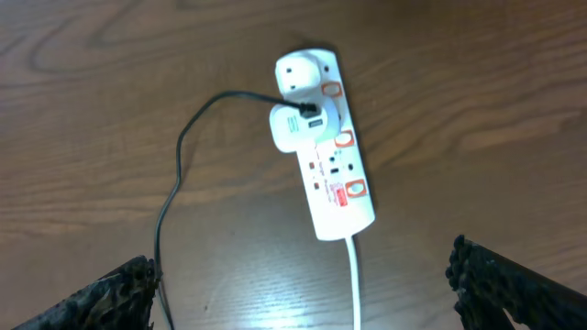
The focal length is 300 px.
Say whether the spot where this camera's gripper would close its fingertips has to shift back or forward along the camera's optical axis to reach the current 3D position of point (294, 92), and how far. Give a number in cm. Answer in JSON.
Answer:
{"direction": "forward", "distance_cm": 22.6}

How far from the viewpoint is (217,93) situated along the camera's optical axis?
36.8 centimetres

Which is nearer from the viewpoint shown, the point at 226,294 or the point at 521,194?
the point at 521,194

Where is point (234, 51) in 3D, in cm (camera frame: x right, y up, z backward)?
(-6.9, 13.8, -36.5)

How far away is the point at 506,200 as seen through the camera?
31.0 centimetres

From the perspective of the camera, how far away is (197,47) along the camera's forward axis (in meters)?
0.374

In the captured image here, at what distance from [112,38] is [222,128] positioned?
201 mm

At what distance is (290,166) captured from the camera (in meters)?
0.351

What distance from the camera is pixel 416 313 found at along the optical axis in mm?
323

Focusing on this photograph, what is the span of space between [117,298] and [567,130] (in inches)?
15.87

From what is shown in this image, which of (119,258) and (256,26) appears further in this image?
(119,258)

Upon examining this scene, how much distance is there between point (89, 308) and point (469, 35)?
389 millimetres

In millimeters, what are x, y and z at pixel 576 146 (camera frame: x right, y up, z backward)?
(290, 18, -299)

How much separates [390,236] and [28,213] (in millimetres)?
486

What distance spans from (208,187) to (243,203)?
4.9cm

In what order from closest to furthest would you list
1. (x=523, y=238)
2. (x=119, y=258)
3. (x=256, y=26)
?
(x=523, y=238) → (x=256, y=26) → (x=119, y=258)

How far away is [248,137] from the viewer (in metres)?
0.360

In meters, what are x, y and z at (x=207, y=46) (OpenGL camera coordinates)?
(-0.104, 0.147, -0.371)

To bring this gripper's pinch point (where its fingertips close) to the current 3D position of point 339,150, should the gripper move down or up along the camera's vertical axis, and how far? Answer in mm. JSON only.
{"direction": "up", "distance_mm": 48}

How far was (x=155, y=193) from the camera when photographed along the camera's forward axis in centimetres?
38.0

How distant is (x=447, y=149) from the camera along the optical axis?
0.322 m

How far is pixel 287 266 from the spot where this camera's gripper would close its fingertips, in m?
0.269

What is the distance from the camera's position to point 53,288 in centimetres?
40.5

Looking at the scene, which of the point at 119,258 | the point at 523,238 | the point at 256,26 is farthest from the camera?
the point at 119,258

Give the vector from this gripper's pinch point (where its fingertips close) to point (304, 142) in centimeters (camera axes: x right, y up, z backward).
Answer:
(1.3, 5.5, -19.7)

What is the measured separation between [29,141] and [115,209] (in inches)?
6.54
